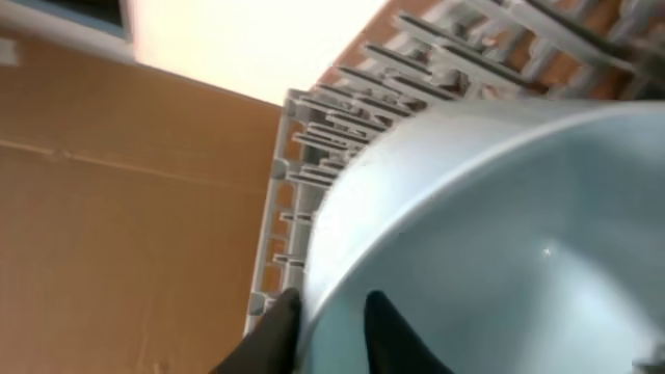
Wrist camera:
| direct distance the surface at column 42, row 74–the surface at column 67, row 245 | 0.32 m. |
| estimated depth of the surface at column 268, row 108 | 0.81 m. |
| the surface at column 136, row 22 camera range | 0.60 m. |
